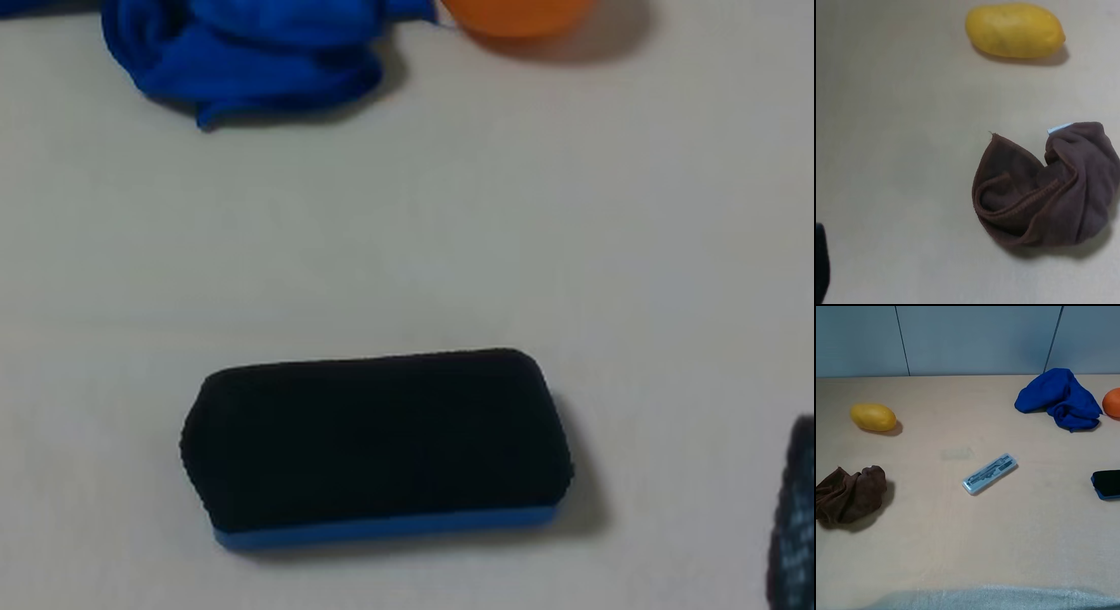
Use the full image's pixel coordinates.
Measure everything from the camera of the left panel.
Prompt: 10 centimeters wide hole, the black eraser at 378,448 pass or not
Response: yes

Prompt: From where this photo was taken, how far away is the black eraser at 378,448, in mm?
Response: Roughly 344 millimeters from the viewpoint.

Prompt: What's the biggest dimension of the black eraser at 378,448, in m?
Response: I'd guess 0.130 meters.

